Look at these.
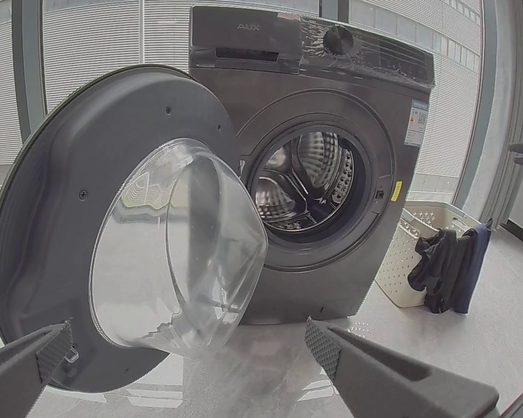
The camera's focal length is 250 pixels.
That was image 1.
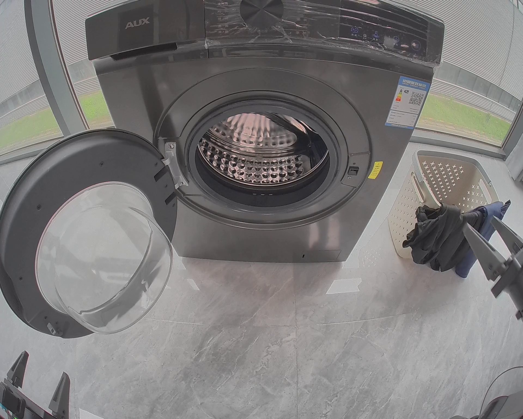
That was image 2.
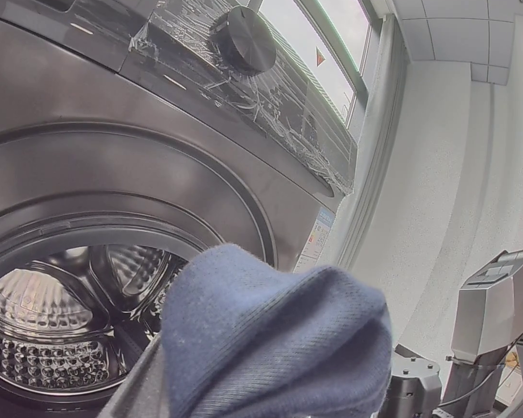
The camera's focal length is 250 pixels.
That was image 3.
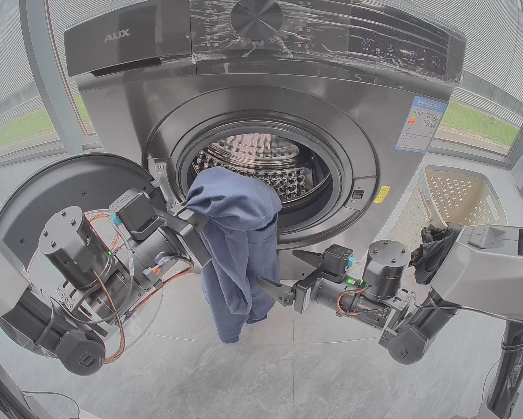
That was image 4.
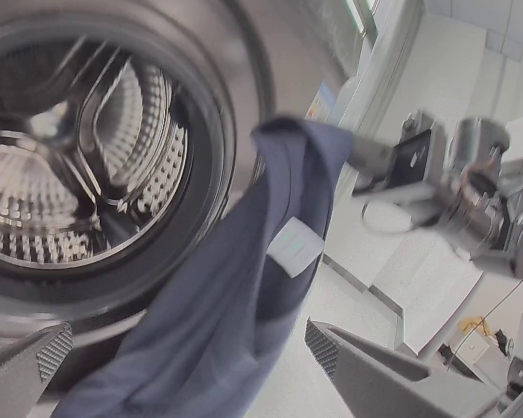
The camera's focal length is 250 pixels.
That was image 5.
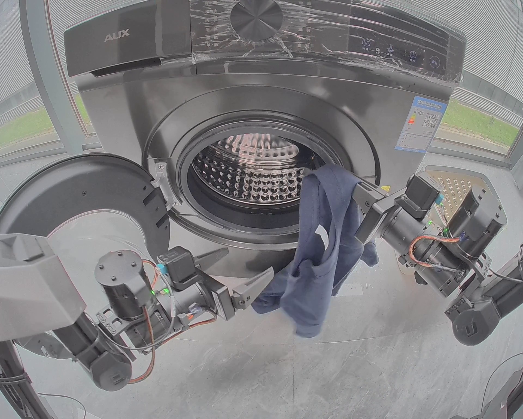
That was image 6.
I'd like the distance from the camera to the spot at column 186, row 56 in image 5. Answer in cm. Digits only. 18.2
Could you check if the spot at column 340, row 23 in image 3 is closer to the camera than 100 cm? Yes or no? No.
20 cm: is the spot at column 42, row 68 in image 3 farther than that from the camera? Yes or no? No.
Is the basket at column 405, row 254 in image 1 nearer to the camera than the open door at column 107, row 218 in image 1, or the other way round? open door
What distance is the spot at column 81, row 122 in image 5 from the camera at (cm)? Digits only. 35.0
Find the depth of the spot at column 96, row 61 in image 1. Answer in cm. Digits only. 89.1
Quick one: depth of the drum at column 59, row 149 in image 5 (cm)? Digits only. 34.9
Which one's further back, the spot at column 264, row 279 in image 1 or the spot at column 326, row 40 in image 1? spot at column 264, row 279 in image 1
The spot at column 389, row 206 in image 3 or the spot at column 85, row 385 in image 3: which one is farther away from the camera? spot at column 389, row 206 in image 3
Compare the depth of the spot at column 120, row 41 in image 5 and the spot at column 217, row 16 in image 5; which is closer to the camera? spot at column 120, row 41 in image 5
